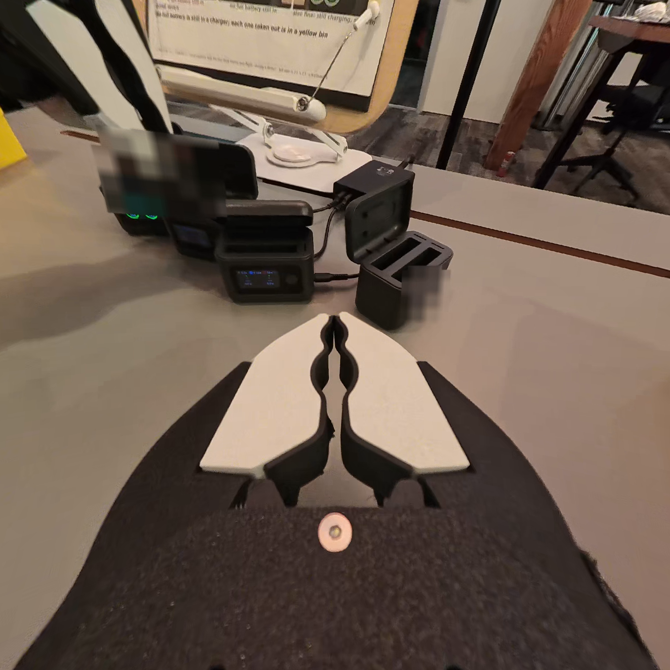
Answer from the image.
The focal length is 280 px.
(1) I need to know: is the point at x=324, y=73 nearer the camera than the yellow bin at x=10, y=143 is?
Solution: Yes
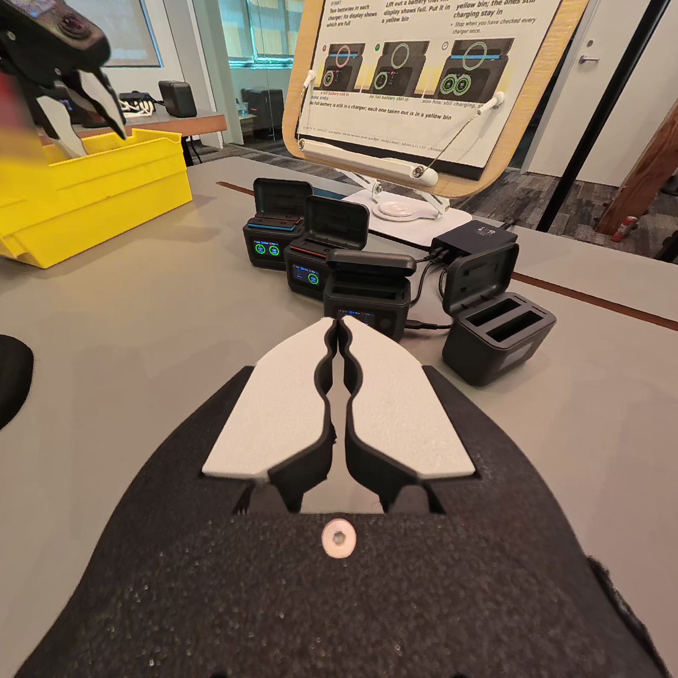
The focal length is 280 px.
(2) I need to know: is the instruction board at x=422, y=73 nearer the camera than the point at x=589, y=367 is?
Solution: No
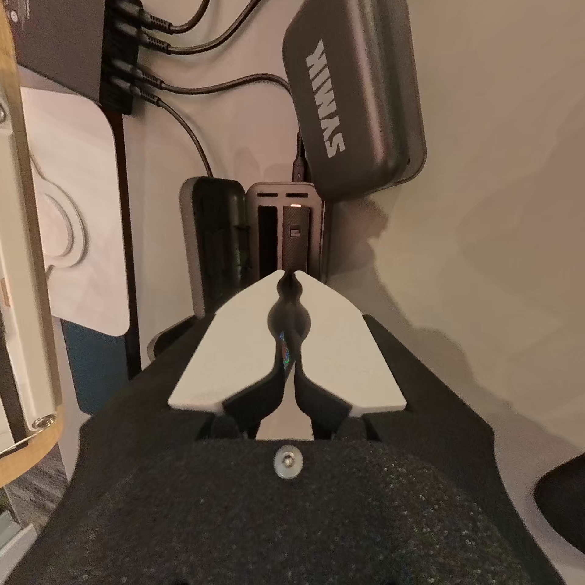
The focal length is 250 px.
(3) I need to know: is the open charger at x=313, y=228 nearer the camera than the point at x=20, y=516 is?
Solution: Yes
